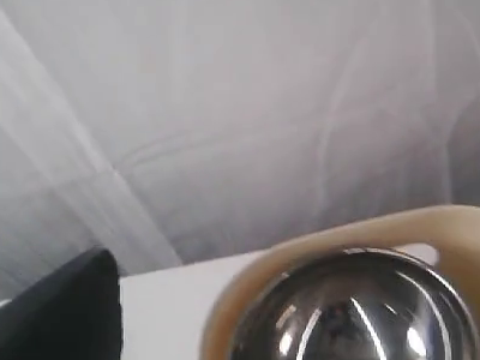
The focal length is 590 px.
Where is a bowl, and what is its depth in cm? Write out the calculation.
Location: (353, 353)
Opposite edges: (233, 348), (479, 348)
Span in the image = 479 - 233 = 246 px
True span ≈ 11.7 cm
Depth = focal length · true span / span in the image = 590 · 11.7 / 246 = 28.1 cm
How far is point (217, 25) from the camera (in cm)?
40.2
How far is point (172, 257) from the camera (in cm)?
58.7
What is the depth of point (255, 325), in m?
0.30
